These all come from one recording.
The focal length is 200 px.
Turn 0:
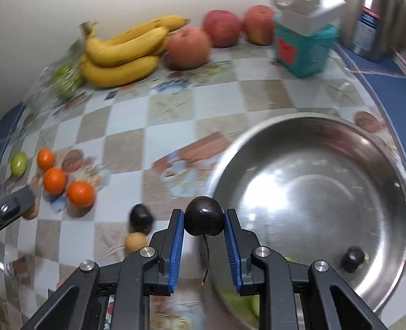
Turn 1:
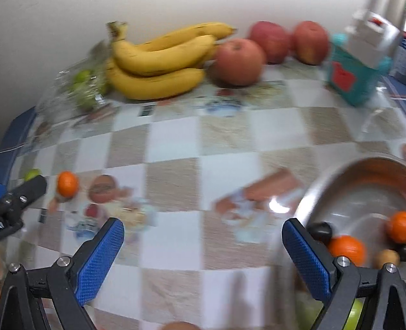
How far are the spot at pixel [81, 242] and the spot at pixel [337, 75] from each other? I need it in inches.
16.5
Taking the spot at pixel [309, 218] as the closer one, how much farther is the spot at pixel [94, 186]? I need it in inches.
3.5
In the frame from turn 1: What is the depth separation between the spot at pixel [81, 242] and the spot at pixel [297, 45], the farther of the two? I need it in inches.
2.1
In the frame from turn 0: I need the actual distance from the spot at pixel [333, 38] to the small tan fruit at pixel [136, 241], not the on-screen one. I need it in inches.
13.9
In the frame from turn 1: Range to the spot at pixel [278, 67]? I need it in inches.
11.1
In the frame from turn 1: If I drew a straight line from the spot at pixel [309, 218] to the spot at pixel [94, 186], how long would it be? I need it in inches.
10.0
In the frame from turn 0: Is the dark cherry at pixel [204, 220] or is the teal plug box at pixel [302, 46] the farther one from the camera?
teal plug box
